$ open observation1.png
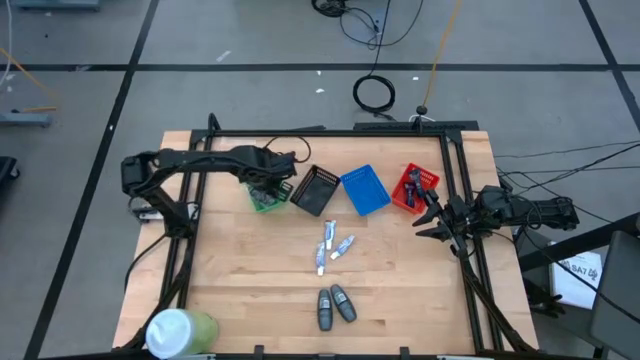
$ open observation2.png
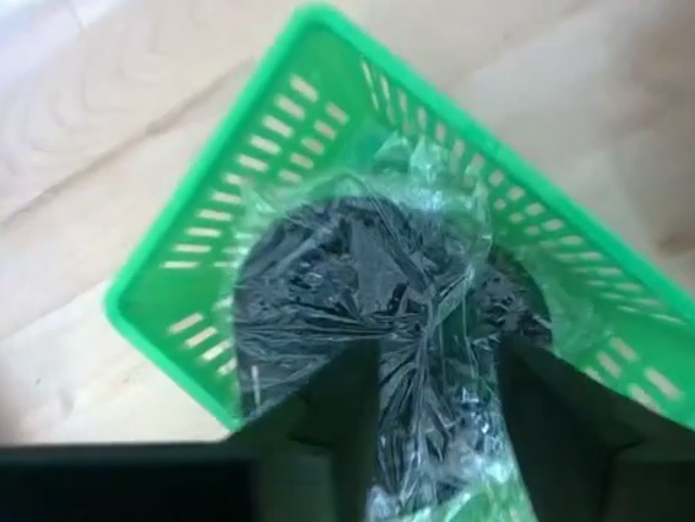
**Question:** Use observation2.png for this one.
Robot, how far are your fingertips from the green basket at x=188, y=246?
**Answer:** 9.1 cm

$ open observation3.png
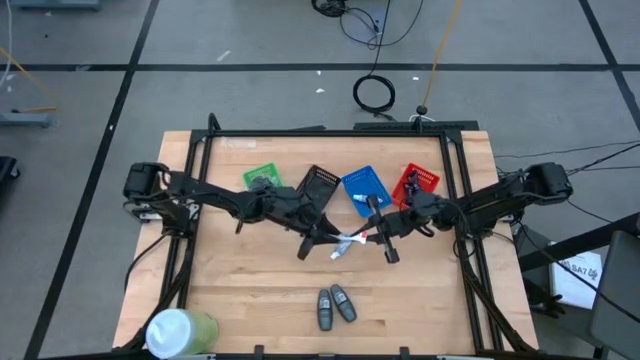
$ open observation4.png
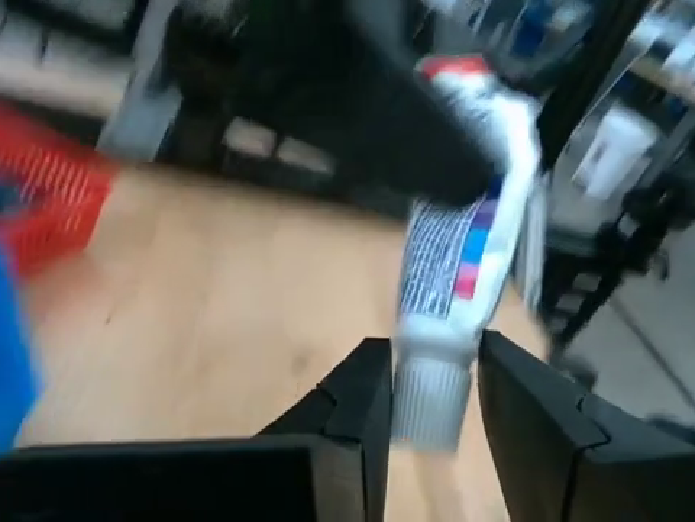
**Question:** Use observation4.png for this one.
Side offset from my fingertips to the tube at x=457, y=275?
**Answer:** 0.4 cm right

